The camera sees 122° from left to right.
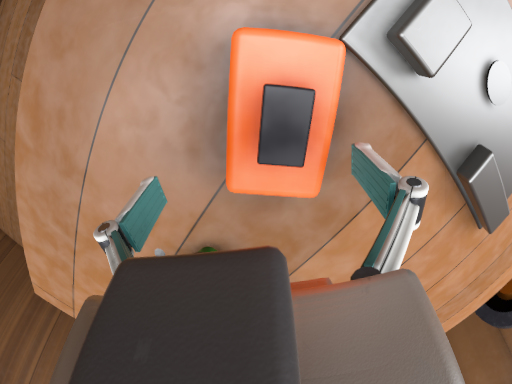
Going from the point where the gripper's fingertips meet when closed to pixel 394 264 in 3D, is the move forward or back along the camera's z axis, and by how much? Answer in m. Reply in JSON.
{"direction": "back", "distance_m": 0.095}

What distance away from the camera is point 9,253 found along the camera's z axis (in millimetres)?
1228

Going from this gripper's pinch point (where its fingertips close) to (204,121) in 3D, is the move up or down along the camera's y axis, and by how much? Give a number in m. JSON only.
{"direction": "up", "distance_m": 0.047}

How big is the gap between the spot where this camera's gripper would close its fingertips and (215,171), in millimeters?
63

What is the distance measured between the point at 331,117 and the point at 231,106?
0.072 meters

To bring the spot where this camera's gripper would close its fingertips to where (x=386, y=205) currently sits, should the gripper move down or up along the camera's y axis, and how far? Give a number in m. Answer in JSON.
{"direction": "down", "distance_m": 0.021}

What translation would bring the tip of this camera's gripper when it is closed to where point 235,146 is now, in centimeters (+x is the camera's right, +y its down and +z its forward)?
(-1.3, -2.0, 0.2)

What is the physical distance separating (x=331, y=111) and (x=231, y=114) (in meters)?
0.071

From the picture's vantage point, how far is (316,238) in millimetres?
267

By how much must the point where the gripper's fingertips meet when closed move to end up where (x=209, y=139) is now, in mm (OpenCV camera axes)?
(-39, -33, 34)

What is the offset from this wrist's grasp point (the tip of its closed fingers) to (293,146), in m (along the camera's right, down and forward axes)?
(0.027, -0.017, -0.016)

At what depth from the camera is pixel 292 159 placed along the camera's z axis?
16.1 cm

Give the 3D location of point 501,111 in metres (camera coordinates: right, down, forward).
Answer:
(0.289, -0.095, 0.166)

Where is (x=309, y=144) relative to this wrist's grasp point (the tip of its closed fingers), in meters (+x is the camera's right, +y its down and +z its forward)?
(0.041, -0.022, 0.001)

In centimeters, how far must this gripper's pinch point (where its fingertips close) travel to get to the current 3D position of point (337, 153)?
9.0

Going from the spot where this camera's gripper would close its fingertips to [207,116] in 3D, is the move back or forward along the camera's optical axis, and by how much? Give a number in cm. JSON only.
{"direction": "forward", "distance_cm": 2.3}

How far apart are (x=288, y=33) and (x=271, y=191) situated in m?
0.121

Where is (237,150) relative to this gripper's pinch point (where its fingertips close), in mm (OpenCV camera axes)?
(-12, -17, 4)

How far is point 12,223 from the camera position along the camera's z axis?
1.222 metres

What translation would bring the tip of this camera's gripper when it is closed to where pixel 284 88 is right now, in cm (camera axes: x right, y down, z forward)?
(1.9, -4.9, -3.6)
